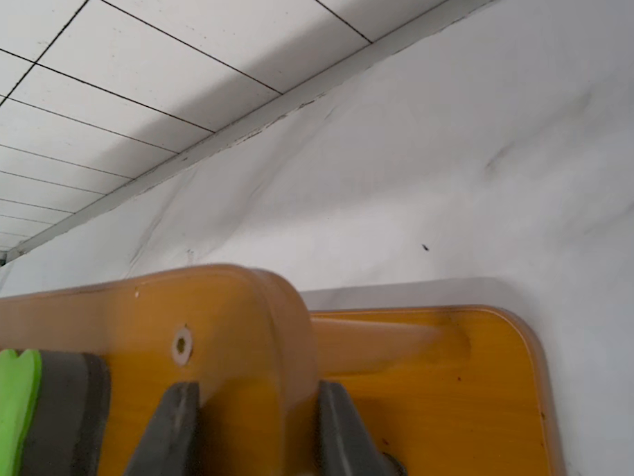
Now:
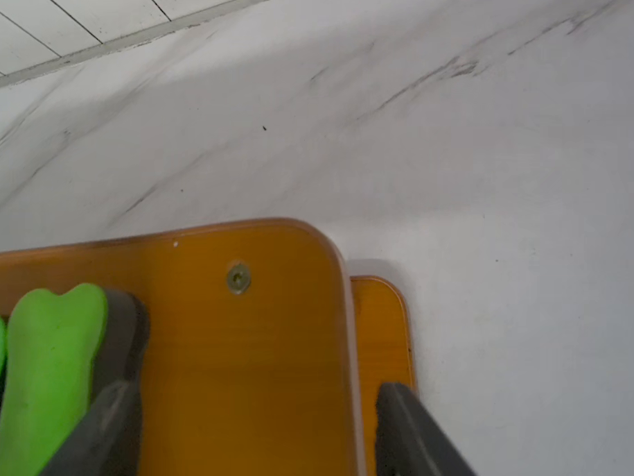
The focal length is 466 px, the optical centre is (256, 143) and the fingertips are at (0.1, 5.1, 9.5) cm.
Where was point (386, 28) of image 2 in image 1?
[610, 63]
